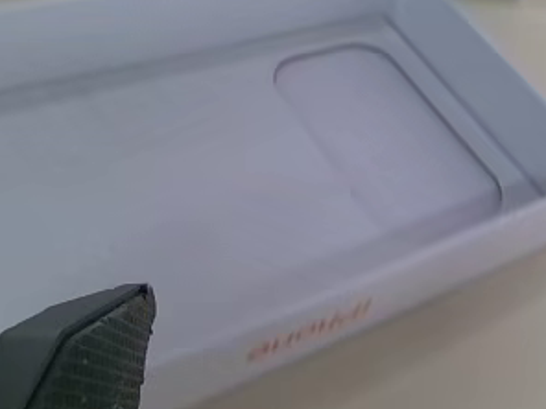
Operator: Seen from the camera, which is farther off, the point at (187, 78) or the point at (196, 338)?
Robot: the point at (187, 78)
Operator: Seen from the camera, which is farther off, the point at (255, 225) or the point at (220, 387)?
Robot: the point at (255, 225)
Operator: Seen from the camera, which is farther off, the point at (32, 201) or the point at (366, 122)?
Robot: the point at (366, 122)
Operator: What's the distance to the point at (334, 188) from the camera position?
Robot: 19.2 cm
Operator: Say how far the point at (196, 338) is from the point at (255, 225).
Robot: 3.6 cm
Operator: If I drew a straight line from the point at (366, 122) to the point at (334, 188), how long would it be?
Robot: 3.0 cm
